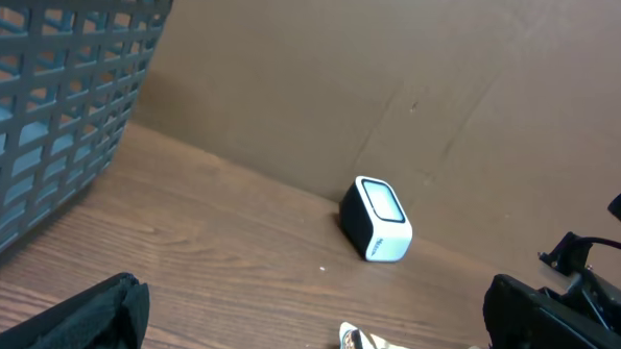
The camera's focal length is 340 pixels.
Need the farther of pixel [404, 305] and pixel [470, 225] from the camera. pixel [470, 225]
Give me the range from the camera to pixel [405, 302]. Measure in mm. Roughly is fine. 473
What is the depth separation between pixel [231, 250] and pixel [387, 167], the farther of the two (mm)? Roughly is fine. 233
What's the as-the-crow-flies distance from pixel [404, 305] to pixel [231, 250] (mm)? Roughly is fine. 249
